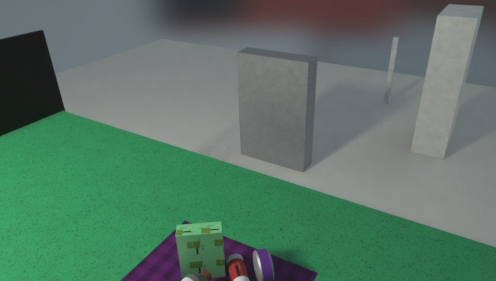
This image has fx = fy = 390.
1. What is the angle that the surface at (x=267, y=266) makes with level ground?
43°.
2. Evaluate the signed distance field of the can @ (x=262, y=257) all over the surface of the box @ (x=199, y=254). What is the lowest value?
2.9 inches.
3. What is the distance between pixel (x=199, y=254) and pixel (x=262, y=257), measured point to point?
6.1 inches.
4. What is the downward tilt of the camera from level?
28°.
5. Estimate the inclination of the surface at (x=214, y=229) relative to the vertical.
89°.
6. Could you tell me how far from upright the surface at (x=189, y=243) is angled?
0°.
